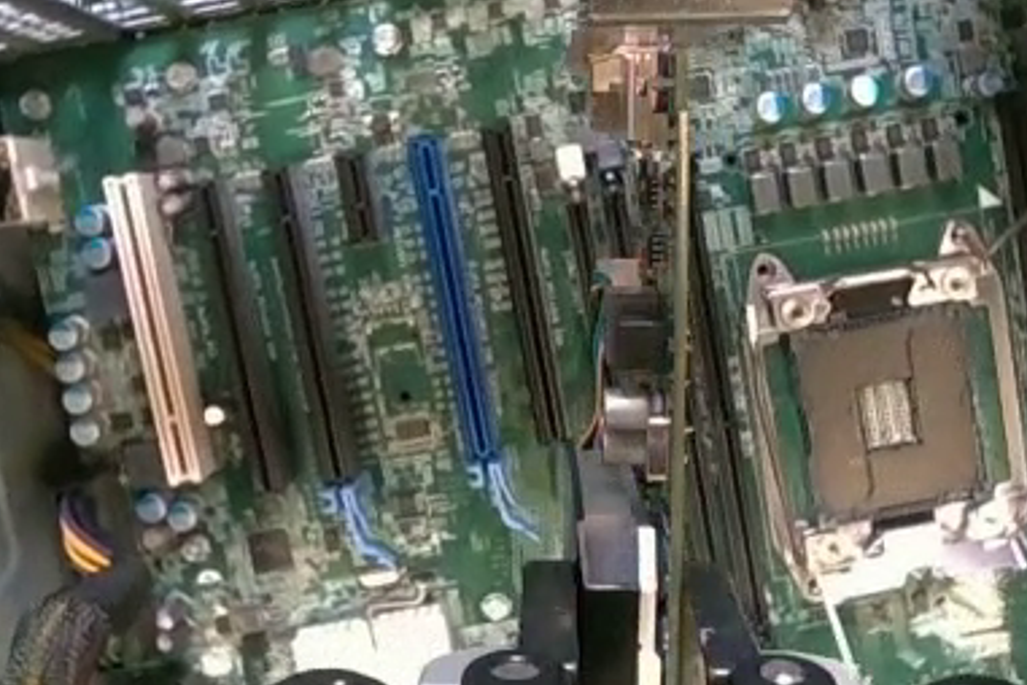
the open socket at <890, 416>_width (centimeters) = 8
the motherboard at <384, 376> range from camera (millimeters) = 302
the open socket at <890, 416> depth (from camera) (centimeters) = 30
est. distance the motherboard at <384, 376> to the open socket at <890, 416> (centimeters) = 14
